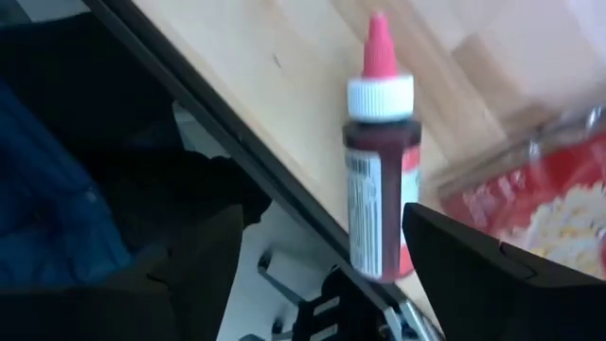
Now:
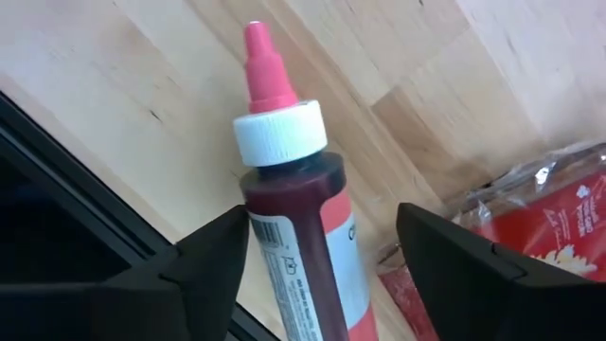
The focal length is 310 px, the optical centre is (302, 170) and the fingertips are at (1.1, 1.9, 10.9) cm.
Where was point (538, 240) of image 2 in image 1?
[585, 172]
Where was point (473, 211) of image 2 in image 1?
[524, 150]
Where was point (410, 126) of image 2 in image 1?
[483, 69]
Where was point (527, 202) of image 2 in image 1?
[576, 140]
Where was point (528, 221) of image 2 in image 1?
[576, 156]
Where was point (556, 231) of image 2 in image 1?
[602, 165]
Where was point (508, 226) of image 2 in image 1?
[557, 162]
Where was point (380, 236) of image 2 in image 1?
[445, 164]
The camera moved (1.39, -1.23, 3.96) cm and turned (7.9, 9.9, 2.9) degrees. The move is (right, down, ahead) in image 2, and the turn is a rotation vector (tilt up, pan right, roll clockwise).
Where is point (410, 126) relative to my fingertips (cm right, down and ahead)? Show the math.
Match in image 1: (483, 69)
Lens distortion: small, but the shift is too small to rely on once the turn is undone
Estimated depth: about 11.8 cm
Right of the camera = (x - centre x) * depth / focal length = (410 - 302) * 11.8 / 310 = 4.1 cm
Down from the camera = (y - centre y) * depth / focal length = (126 - 170) * 11.8 / 310 = -1.7 cm
Offset = (right, down, depth) - fingertips = (4.1, -1.7, 11.8) - (1.1, 1.9, 10.9) = (3.0, -3.6, 0.9) cm
Between the fingers? no
